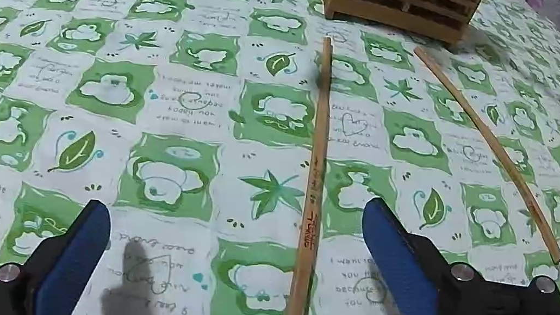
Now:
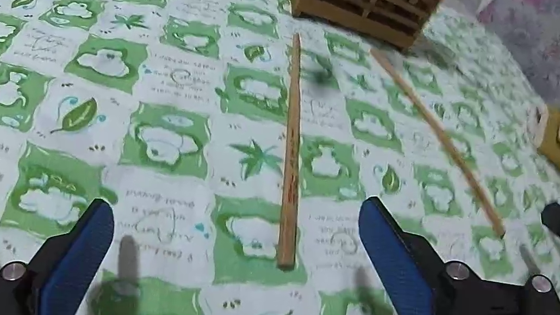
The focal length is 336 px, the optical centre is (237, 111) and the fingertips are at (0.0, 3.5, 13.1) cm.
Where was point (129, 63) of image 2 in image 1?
[134, 88]
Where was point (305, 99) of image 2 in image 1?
[336, 116]
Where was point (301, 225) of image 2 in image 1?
[320, 271]
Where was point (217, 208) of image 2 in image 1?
[220, 254]
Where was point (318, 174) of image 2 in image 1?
[346, 208]
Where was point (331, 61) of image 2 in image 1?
[368, 67]
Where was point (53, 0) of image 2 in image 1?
[62, 24]
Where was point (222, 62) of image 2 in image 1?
[239, 79]
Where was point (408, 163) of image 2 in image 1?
[455, 184]
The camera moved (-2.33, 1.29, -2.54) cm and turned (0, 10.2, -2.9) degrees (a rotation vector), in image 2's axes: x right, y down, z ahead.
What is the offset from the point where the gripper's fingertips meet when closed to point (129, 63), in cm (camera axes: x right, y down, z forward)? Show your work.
Match in image 1: (134, 88)
Lens distortion: small
Corrected for the turn = (134, 88) rotated by (0, -10.2, 2.9) degrees = (65, 79)
Parallax in x = 65 - 129 = -64 px
Pixels from centre = 65 - 237 = -172 px
Depth = (focal length * move right - pixels from centre * move ahead) / parallax = (336 * (-2.33) - (-172) * (-2.54)) / (-64) = (-782.88 - 436.88) / (-64) = -1219.76 / (-64) = 19.1 cm
Right of the camera ~ -6.5 cm
Down from the camera ~ -2.9 cm
Offset = (right, down, depth) - fingertips = (-6.5, -2.9, 19.1) - (0.0, 3.5, 13.1) = (-6.5, -6.4, 6.0) cm
Between the fingers? no
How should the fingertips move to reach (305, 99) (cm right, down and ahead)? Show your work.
Match in image 1: (336, 116)
Lens distortion: small
Corrected for the turn = (336, 116) rotated by (0, -10.2, 2.9) degrees = (273, 119)
Parallax in x = 273 - 305 = -32 px
Pixels from centre = 273 - 237 = 36 px
Depth = (focal length * move right - pixels from centre * move ahead) / parallax = (336 * (-2.33) - 36 * (-2.54)) / (-32) = (-782.88 - (-91.44)) / (-32) = -691.44 / (-32) = 21.6 cm
Right of the camera = (x - centre x) * depth / focal length = (305 - 237) * 21.6 / 336 = 4.4 cm
Down from the camera = (y - centre y) * depth / focal length = (99 - 111) * 21.6 / 336 = -0.8 cm
Offset = (right, down, depth) - fingertips = (4.4, -0.8, 21.6) - (0.0, 3.5, 13.1) = (4.4, -4.3, 8.5) cm
Between the fingers? no
